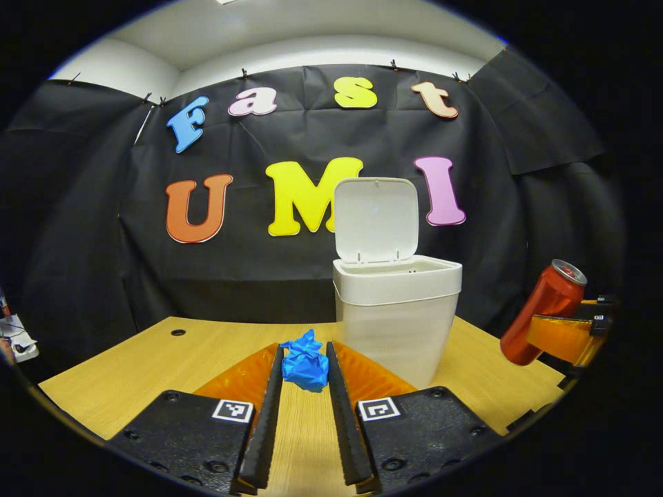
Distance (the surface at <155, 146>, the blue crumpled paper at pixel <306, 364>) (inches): 43.0
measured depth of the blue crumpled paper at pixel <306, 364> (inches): 4.4
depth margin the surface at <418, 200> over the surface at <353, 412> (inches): 25.7
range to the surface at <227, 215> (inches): 27.0
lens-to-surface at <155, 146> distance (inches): 25.2
